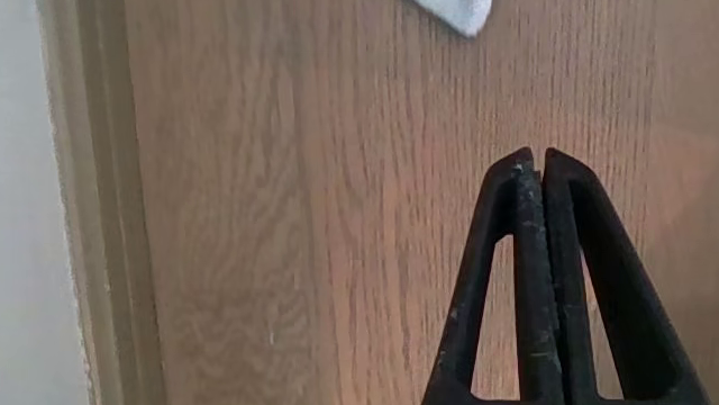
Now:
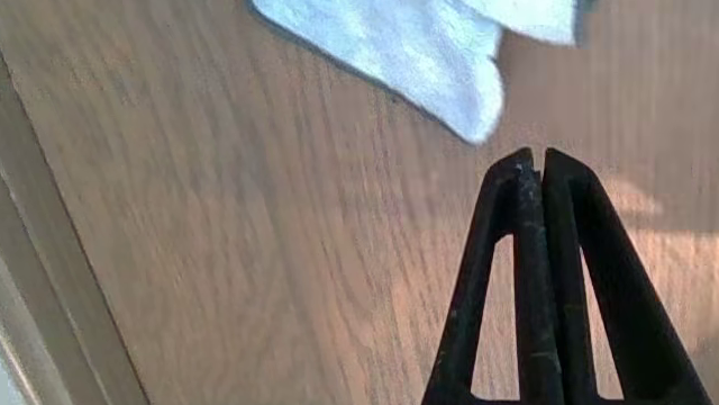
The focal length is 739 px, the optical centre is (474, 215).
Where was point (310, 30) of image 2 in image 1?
out of view
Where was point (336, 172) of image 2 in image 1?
[354, 68]
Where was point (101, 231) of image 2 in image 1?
[154, 103]
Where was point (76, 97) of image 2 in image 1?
out of view
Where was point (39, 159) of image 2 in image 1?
[122, 31]
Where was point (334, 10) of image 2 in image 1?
out of view
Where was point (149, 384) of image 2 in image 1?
[158, 261]
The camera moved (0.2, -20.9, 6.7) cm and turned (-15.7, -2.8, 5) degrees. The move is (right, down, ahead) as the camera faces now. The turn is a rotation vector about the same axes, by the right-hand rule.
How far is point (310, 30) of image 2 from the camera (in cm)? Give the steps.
Match in image 1: out of view, so can't triangulate
Depth ≈ 36.1 cm
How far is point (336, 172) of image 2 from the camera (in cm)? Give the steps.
Match in image 1: (354, 68)
Lens distortion: small
With the camera's turn undone = (354, 68) rotated by (15.7, 2.8, -5) degrees = (358, -147)
Disparity in y = -147 − 172 = -319 px
Pixels from centre = -147 − 215 = -362 px
Depth = (focal length × move down − pixels from centre × move ahead) / disparity = (739 × (-20.9) − (-362) × 6.7) / (-319) = (-15445.1 − (-2425.4)) / (-319) = -13019.7 / (-319) = 40.8 cm
